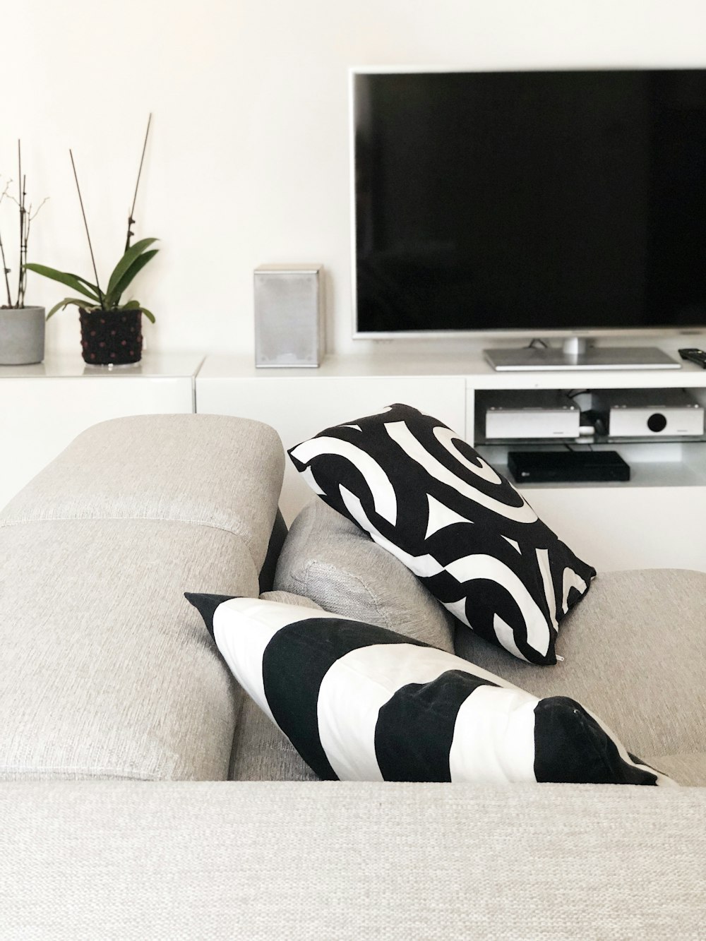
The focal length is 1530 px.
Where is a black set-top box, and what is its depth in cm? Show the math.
Location: (567, 466)
Opposite edges: (507, 466), (629, 466)
Apparent size = 629 − 507 = 122 px
True size ≈ 26.4 cm
Depth = focal length × true size / apparent size = 1530 × 26.4 / 122 = 331.1 cm
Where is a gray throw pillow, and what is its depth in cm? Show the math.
Location: (359, 579)
Opposite edges: (289, 534), (453, 637)
Apparent size = √((453 − 289)² + (637 − 534)²) = 194 px
True size ≈ 28.1 cm
Depth = focal length × true size / apparent size = 1530 × 28.1 / 194 = 221.6 cm
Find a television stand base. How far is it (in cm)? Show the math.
Location: (579, 359)
Opposite edges: (487, 359), (680, 363)
Apparent size = √((680 − 487)² + (363 − 359)²) = 193 px
True size ≈ 42.9 cm
Depth = focal length × true size / apparent size = 1530 × 42.9 / 193 = 340.1 cm
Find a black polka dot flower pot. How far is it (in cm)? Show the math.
Location: (111, 337)
Opposite edges: (81, 334), (141, 339)
Apparent size = √((141 − 81)² + (339 − 334)²) = 60 px
True size ≈ 13.2 cm
Depth = focal length × true size / apparent size = 1530 × 13.2 / 60 = 336.6 cm
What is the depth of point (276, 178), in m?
3.45
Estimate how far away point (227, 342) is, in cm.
354.0
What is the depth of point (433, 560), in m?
2.27
